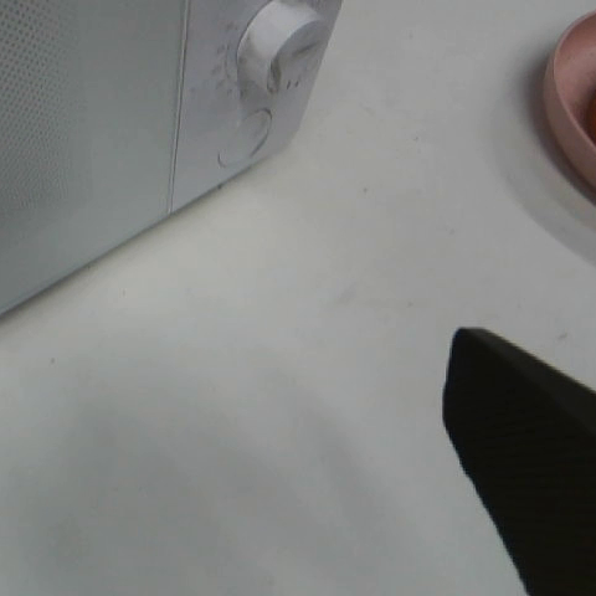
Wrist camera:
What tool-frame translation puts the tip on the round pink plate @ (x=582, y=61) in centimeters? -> 24.4 cm to the right, 5.7 cm up, 32.0 cm forward
